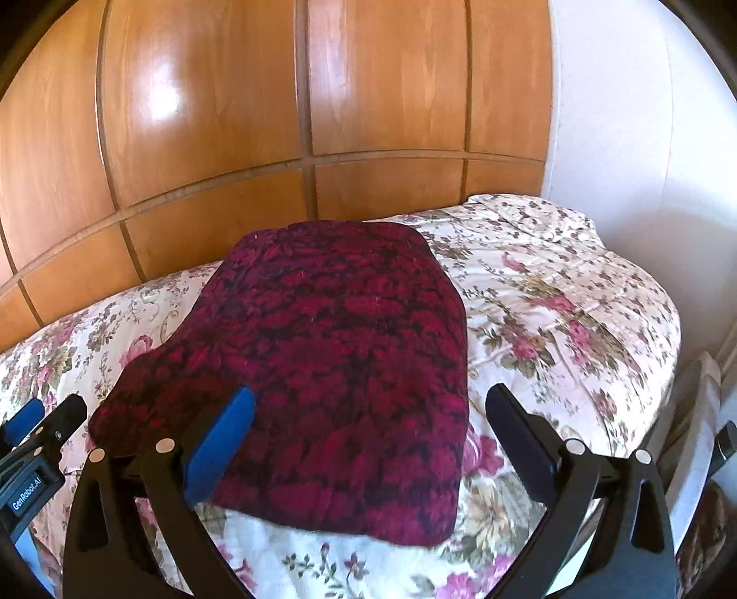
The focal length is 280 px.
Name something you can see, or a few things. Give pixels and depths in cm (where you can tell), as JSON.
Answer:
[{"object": "white wall", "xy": [636, 138]}, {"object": "floral bedspread", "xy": [553, 323], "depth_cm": 31.0}]

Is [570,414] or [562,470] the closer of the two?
[562,470]

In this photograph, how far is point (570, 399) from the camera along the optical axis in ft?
0.720

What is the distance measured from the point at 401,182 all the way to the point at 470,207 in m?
0.172

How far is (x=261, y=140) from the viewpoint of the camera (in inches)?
16.29

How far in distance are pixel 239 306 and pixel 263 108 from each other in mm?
418

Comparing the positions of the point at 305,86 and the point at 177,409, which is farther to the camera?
the point at 305,86

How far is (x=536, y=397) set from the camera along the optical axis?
0.227 m

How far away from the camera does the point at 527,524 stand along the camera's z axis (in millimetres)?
138

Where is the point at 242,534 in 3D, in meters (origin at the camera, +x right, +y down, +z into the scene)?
(-0.088, 0.157, 0.135)

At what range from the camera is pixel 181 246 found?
0.454m

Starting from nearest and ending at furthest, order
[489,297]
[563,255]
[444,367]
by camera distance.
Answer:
[444,367] < [489,297] < [563,255]

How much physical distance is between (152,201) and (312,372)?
0.501 meters

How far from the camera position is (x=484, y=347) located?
283mm

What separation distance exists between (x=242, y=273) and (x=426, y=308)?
133 mm

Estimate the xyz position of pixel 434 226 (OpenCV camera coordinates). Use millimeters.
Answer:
(126, -158, 515)

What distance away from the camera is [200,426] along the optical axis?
2.88 inches

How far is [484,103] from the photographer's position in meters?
0.518
